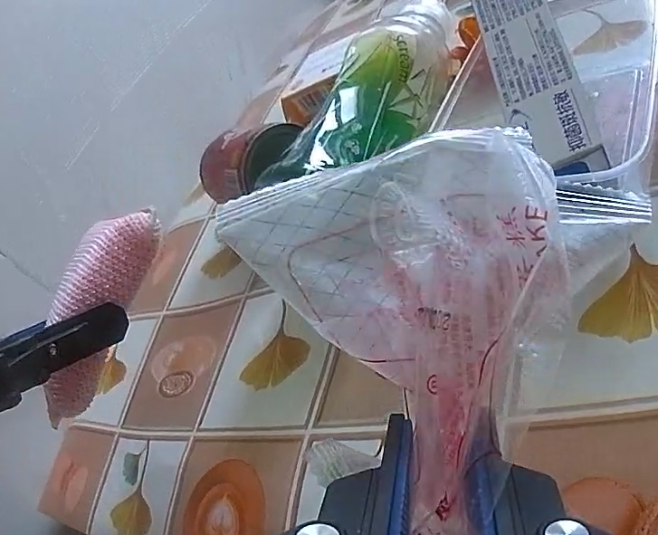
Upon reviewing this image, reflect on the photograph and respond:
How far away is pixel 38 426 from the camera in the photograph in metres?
0.440

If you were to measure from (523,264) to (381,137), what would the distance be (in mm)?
235

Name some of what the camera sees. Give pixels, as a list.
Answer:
- clear plastic bag (442, 260)
- clear plastic tub (613, 59)

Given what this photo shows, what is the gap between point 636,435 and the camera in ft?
0.508

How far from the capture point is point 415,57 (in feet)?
1.154

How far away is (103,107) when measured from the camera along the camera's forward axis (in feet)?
1.714

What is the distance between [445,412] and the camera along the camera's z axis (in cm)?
9.7

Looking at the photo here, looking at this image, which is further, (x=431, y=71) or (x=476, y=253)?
(x=431, y=71)

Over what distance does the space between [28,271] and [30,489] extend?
19.1 cm

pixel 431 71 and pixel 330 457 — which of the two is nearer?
pixel 330 457

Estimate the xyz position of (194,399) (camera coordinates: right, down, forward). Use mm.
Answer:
(-93, 87, 365)

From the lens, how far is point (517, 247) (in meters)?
0.100

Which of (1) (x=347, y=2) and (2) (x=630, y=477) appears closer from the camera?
(2) (x=630, y=477)

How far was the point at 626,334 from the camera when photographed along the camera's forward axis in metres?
0.179

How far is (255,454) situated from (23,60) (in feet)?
1.427

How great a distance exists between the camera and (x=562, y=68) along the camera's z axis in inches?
8.11

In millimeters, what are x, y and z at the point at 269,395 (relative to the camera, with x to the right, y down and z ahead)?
(-36, 73, 318)

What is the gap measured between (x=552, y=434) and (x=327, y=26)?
0.634 meters
